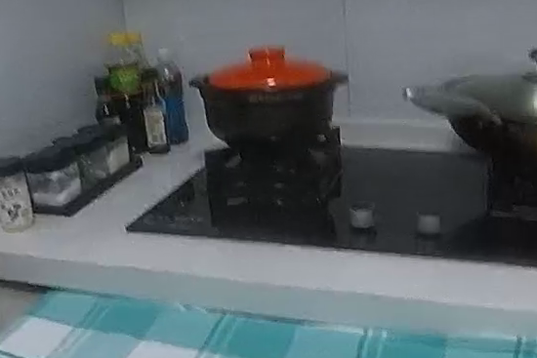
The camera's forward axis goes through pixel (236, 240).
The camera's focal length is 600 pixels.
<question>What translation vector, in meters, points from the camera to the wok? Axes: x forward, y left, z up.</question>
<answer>(0.656, -0.373, 0.176)</answer>
